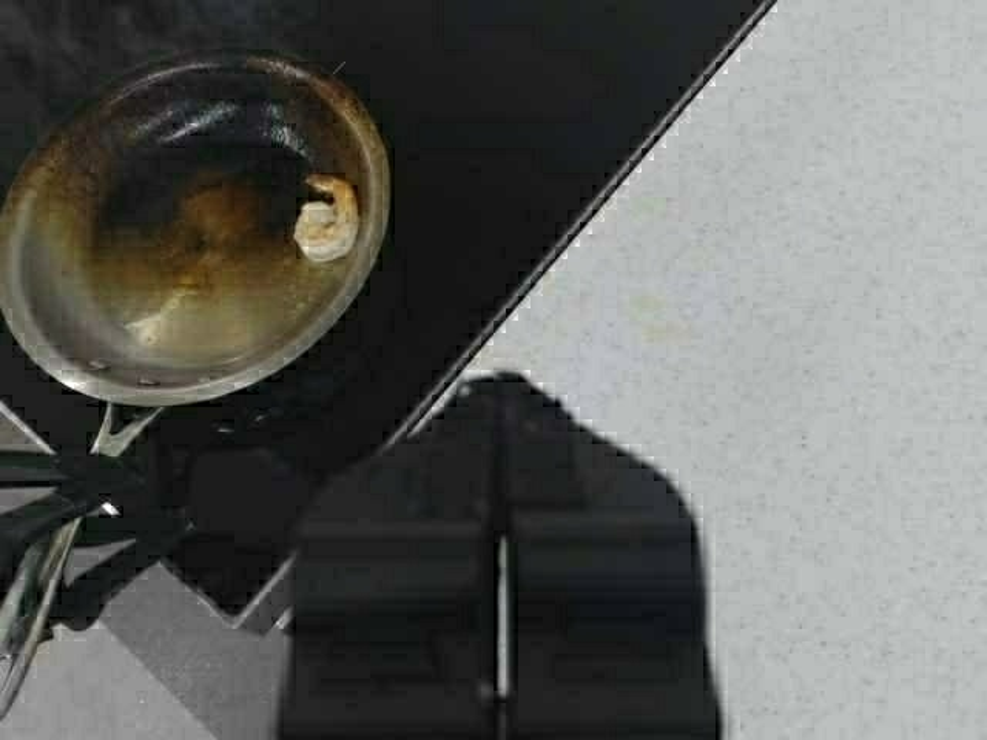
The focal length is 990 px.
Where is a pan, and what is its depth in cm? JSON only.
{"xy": [193, 230], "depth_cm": 51.2}
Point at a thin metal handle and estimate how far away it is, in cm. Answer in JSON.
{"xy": [28, 600], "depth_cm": 39.0}
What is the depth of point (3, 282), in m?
0.471
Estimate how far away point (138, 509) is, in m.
0.429
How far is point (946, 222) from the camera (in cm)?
45.0
